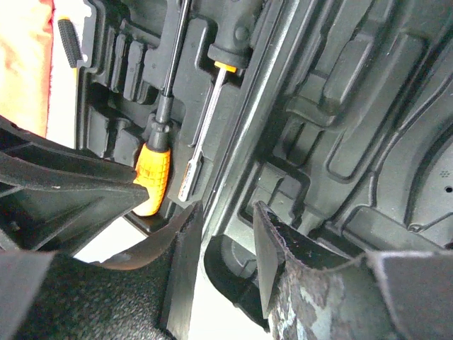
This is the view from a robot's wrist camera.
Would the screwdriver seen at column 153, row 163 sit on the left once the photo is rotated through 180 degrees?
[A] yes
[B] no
B
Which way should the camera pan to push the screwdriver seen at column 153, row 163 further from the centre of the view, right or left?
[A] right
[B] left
A
